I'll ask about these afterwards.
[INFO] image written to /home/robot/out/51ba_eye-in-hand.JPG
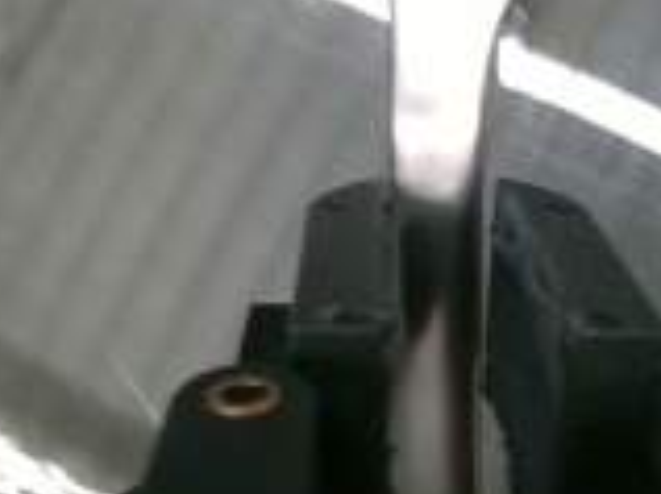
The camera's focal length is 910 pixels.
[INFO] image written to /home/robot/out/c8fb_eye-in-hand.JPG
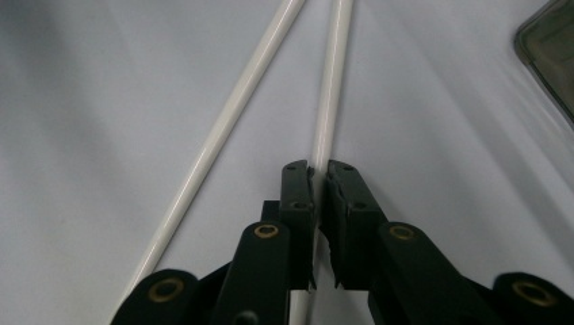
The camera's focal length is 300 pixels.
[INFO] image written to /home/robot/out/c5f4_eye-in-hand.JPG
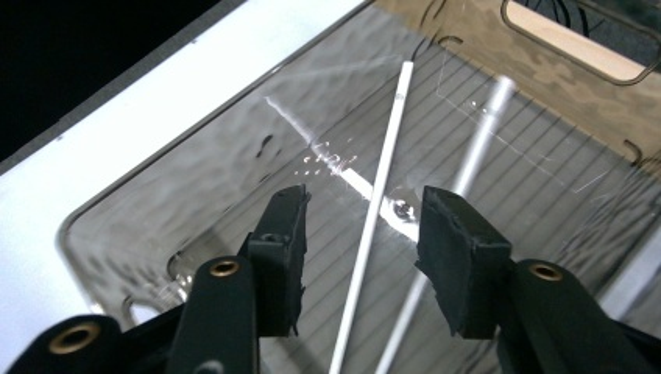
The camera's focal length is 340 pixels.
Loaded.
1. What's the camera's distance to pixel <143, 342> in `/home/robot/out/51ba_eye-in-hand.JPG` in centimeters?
Approx. 15.7 centimetres.
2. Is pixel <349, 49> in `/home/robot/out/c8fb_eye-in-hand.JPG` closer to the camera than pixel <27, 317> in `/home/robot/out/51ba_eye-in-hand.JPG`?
Yes.
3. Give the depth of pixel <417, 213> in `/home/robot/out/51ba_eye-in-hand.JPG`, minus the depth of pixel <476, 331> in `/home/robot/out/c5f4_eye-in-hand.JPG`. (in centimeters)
2.3 centimetres.
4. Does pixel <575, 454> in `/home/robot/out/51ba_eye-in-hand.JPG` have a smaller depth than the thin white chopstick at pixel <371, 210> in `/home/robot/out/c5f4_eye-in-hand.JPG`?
Yes.
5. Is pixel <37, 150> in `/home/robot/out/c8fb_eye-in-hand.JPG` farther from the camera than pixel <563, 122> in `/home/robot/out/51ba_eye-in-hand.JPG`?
No.
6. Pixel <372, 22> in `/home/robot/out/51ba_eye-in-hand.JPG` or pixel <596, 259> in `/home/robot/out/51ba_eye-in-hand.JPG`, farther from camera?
Pixel <372, 22> in `/home/robot/out/51ba_eye-in-hand.JPG`.
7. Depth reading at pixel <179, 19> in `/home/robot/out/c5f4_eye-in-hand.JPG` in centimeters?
Approx. 103.6 centimetres.
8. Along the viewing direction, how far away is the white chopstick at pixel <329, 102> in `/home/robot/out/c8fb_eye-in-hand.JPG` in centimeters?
Approx. 11.6 centimetres.
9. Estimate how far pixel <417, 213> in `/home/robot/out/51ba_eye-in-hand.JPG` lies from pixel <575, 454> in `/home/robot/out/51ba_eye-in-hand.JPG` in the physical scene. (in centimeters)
Approx. 3.3 centimetres.
